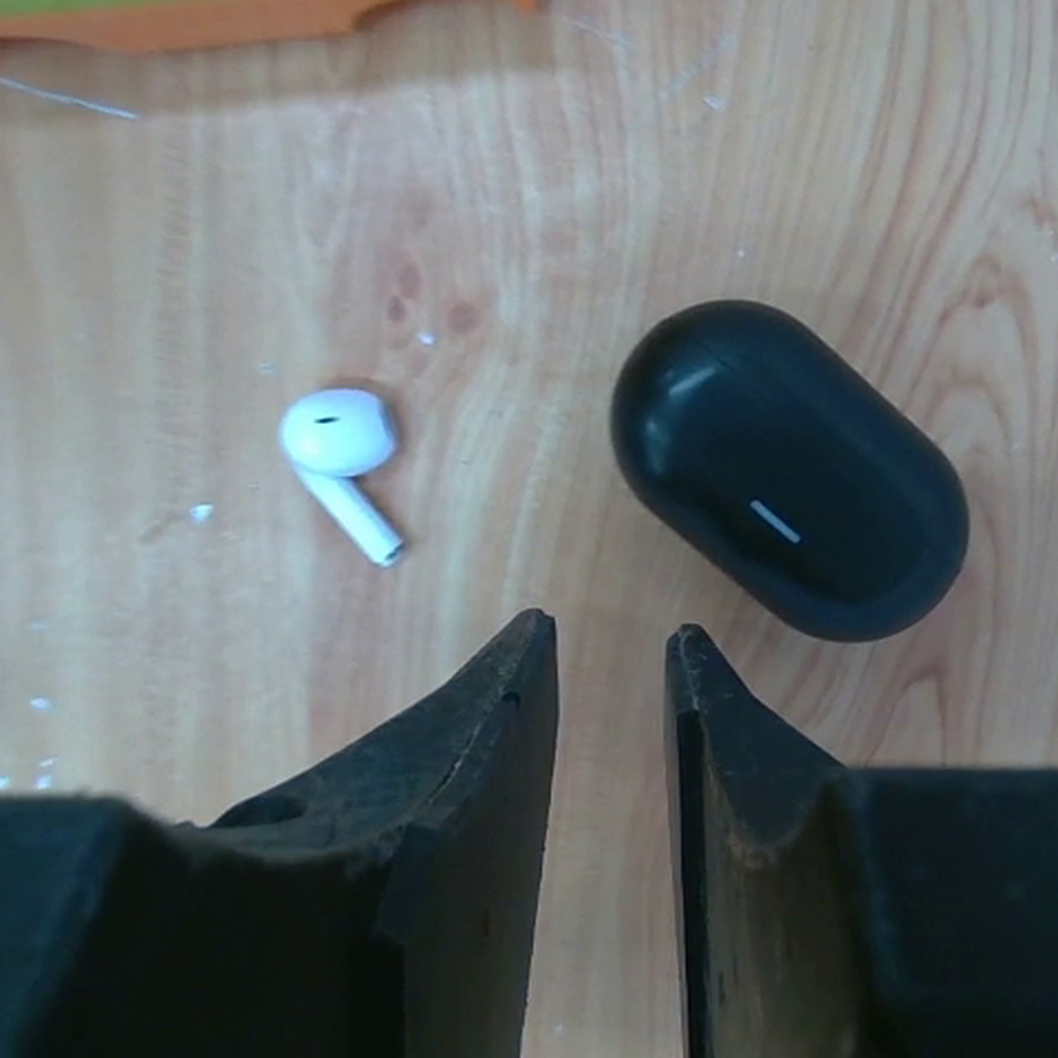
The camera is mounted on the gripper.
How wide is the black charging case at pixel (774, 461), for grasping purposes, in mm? That'd be about 37 mm.
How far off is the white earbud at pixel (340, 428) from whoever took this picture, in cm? That's 15.8 cm.
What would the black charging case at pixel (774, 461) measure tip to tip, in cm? Roughly 6.4 cm at its longest.
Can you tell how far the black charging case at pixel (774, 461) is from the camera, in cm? The depth is 14.9 cm.
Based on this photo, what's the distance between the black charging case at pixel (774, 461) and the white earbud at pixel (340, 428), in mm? Just about 72 mm.
